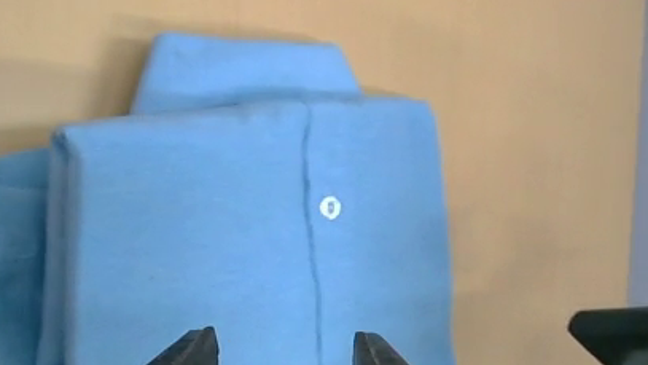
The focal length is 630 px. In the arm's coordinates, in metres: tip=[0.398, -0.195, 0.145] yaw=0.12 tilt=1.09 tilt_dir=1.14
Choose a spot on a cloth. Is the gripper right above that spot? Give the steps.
Cloth: pixel (263, 203)
Spot straight below the gripper: (101, 317)
Error right in the image ≈ 0.078 m
Error up in the image ≈ 0.044 m
Image right, in the arm's axes = (cos(yaw), sin(yaw)) = (cos(0.12), sin(0.12)) = (0.993, 0.120)
Image up, in the arm's axes = (-sin(yaw), cos(yaw)) = (-0.120, 0.993)
Move = error right · image right + error up · image up = 0.078 · (0.993, 0.120) + 0.044 · (-0.120, 0.993) = (0.072, 0.053) m
Target = tip + move = (0.398, -0.195) + (0.072, 0.053) = (0.470, -0.142) m
Length of the move = √(0.072² + 0.053²) = 0.089 m
Lined up (within 0.02 m)? 0.089 ≥ 0.02, so no
